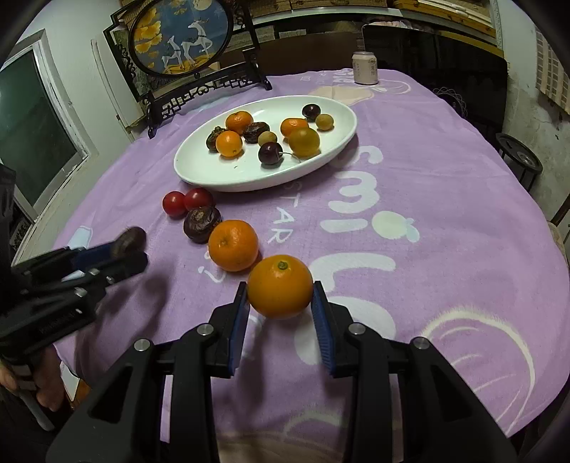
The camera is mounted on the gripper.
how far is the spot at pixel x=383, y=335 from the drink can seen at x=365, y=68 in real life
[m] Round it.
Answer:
0.57 metres
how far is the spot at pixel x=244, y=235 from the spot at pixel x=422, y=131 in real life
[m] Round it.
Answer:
0.29 metres
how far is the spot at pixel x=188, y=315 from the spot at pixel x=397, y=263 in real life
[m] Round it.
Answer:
0.17 metres
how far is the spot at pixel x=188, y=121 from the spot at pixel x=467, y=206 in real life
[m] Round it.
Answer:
0.62 metres
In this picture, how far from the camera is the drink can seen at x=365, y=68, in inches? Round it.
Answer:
16 inches
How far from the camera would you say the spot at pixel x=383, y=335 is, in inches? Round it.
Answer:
5 inches
